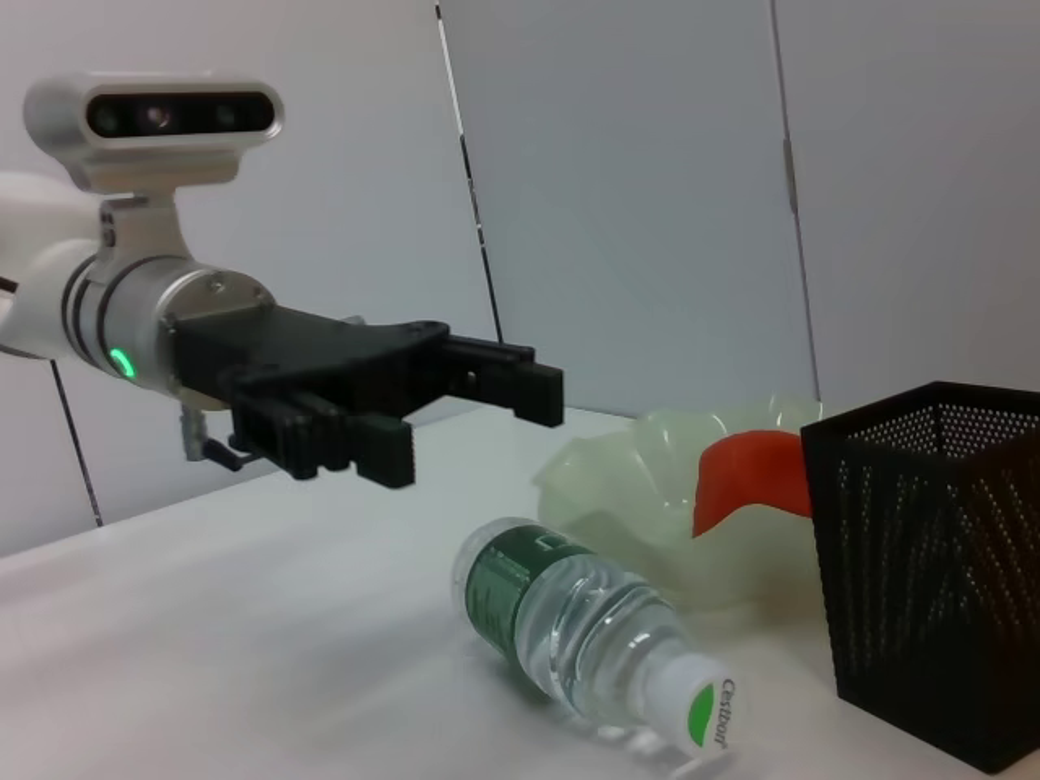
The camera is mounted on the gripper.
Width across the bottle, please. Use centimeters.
6.1 cm
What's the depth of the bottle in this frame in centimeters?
37.1 cm
